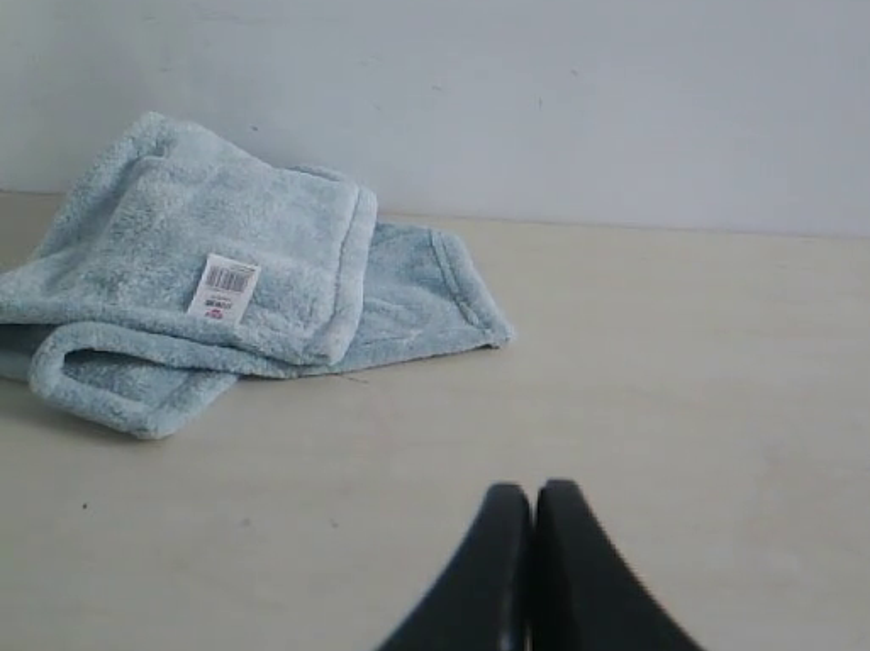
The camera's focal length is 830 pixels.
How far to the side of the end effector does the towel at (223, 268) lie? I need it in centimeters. 17.8 centimeters left
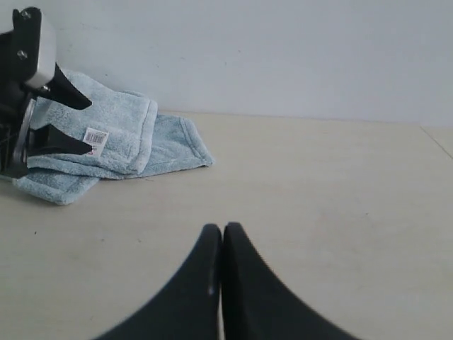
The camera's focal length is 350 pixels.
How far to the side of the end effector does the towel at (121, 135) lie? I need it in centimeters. 14.4 centimeters left
